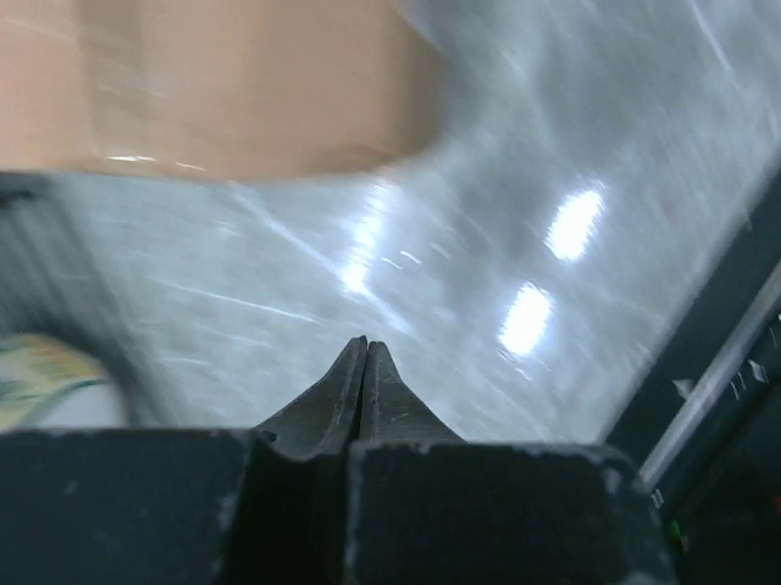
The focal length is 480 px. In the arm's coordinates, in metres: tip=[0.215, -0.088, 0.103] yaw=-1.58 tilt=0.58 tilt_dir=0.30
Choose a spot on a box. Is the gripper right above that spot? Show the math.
Box: at (150, 88)
Going straight down, the gripper lands at: (416, 268)
Offset right in the picture ≈ -0.135 m
Offset up in the picture ≈ 0.085 m
Picture right, in the arm's axes = (cos(yaw), sin(yaw)) = (cos(-1.58), sin(-1.58)) = (-0.009, -1.000)
Picture up, in the arm's axes = (-sin(yaw), cos(yaw)) = (1.000, -0.009)
Move = offset right × picture right + offset up × picture up = -0.135 × (-0.009, -1.000) + 0.085 × (1.000, -0.009) = (0.086, 0.134) m
Target = tip + move = (0.215, -0.088) + (0.086, 0.134) = (0.301, 0.046) m
Distance to move = √(0.086² + 0.134²) = 0.159 m
Lined up (within 0.02 m)? 0.159 ≥ 0.02, so no
